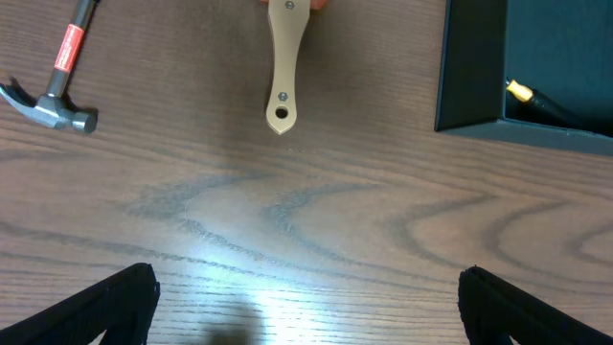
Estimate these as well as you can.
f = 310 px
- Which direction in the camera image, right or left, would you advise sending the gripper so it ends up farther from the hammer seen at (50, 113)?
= right
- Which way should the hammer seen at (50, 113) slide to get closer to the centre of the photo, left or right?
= right
